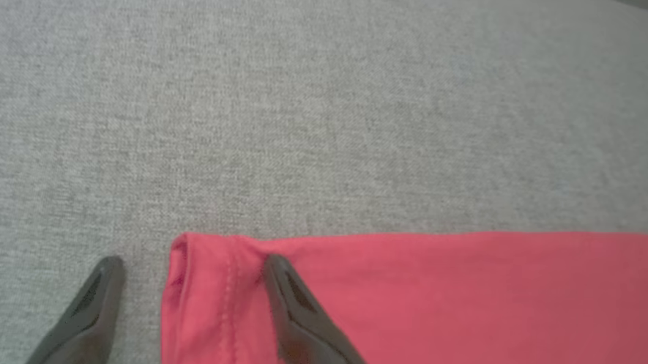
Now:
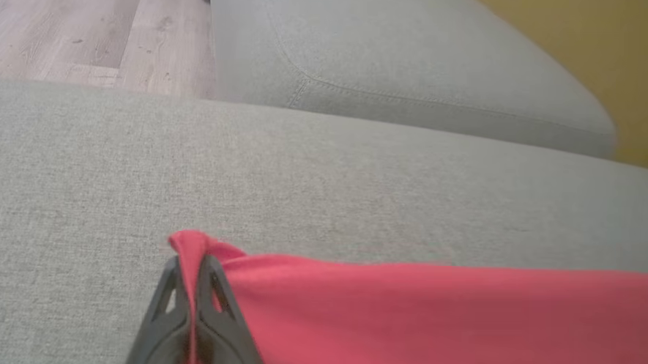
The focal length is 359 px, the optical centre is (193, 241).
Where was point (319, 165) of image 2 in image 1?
[409, 10]
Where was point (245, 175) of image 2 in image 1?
[298, 20]
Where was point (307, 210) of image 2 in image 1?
[395, 79]
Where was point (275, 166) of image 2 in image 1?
[344, 8]
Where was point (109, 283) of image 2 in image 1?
[80, 192]
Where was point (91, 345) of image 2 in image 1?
[50, 295]
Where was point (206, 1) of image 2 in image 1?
out of view
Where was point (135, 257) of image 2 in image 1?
[123, 149]
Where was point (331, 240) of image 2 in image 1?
[431, 129]
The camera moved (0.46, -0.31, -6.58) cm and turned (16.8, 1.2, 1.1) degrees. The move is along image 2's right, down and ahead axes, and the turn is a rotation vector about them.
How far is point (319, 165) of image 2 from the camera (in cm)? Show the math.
Match in image 1: (409, 10)
Lens distortion: too large to triangulate
Depth ~ 24.7 cm
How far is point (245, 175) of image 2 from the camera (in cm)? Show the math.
Match in image 1: (298, 20)
Lens distortion: small
Corrected for the turn = (298, 20) rotated by (-16.8, -1.2, -1.1) degrees = (275, 145)
Disparity in x = 275 - 245 = 30 px
Pixels from centre = 275 - 193 = 82 px
Depth = (focal length * move right - pixels from centre * move ahead) / disparity = (359 * 0.46 - 82 * (-6.58)) / 30 = (165.14 - (-539.56)) / 30 = 704.7 / 30 = 23.5 cm
